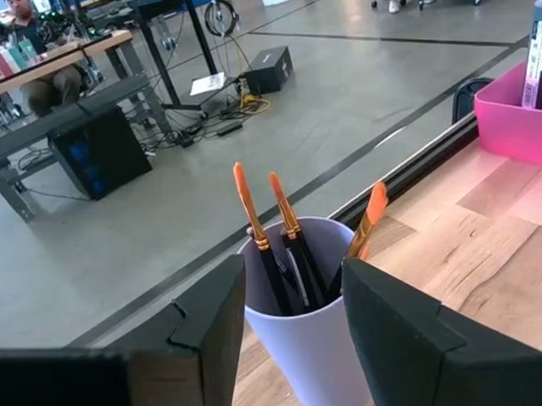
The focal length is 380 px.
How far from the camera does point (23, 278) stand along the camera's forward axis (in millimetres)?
1977

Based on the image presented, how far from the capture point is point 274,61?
3.120m

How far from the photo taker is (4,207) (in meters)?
2.767

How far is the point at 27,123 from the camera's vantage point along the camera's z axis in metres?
2.489

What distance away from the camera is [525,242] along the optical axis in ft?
1.107

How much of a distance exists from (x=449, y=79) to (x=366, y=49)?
1.066 meters

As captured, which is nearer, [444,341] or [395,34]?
[444,341]

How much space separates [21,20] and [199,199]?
5.887 feet

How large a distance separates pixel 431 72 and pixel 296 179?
1.374 metres

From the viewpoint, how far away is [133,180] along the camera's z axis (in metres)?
2.543

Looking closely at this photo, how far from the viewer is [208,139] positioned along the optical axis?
2.752m

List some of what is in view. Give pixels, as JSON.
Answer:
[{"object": "lilac cup", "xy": [291, 307]}]

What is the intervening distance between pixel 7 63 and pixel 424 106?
252.5cm

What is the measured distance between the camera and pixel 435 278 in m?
0.332

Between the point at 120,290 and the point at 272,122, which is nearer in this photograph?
the point at 120,290

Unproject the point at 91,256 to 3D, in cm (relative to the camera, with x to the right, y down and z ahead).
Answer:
(-96.0, 28.6, 198.0)

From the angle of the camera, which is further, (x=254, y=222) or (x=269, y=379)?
(x=269, y=379)

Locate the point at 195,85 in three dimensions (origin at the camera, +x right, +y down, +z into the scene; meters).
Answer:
(-0.659, -1.020, 3.256)
